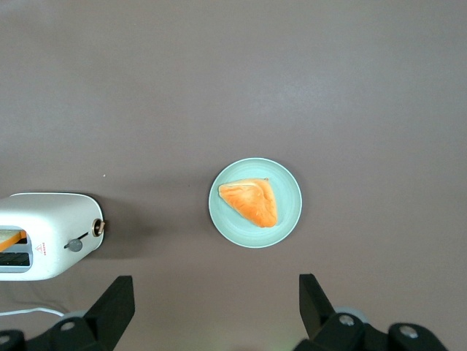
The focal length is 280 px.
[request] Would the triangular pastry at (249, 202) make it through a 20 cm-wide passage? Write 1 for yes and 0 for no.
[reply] 1
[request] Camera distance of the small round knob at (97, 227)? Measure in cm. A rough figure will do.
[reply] Approximately 60 cm
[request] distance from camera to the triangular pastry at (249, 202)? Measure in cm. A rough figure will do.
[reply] Approximately 59 cm
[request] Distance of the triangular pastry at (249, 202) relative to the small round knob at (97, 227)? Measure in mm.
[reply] Approximately 334 mm
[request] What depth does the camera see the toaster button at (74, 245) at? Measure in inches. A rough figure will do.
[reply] Approximately 20 in
